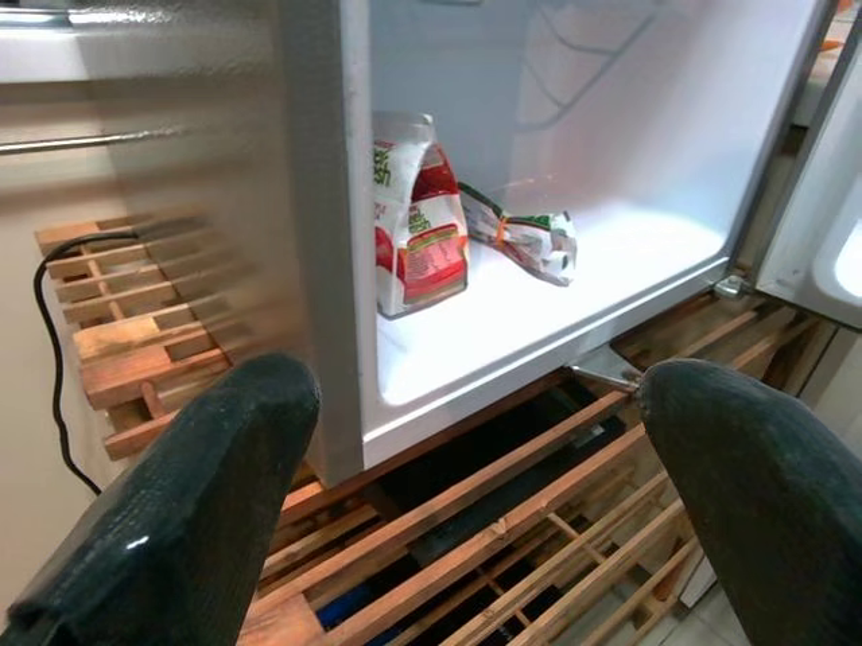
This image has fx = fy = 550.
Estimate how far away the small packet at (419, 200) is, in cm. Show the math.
Physical size ≈ 11.8 cm
Edges: (418, 115), (422, 306)
Size in pixels = sqrt((422 - 418)^2 + (306 - 115)^2) = 191 px
Distance = focal length * physical size / size in pixels = 550 * 11.8 / 191 = 34.0 cm
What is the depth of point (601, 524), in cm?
48.5
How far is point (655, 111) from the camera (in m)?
0.475
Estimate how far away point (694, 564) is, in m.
0.792
